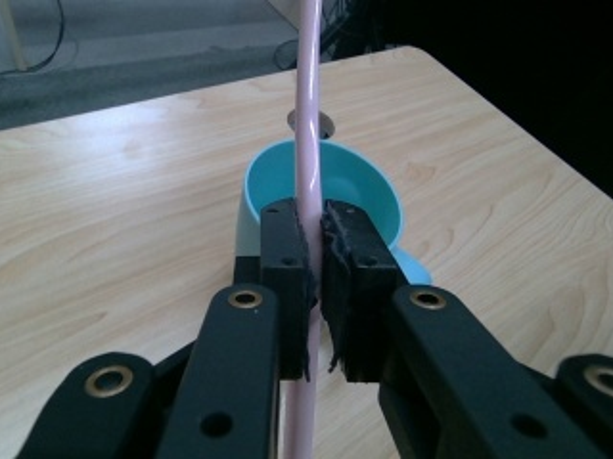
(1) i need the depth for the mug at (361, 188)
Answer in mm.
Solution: 266 mm
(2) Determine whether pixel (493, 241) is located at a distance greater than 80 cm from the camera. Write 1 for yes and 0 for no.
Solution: 0
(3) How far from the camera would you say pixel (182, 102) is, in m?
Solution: 0.396 m
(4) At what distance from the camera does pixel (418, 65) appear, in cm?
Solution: 56.4 cm
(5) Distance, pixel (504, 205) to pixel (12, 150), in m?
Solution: 0.445 m
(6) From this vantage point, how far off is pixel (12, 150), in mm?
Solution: 310 mm
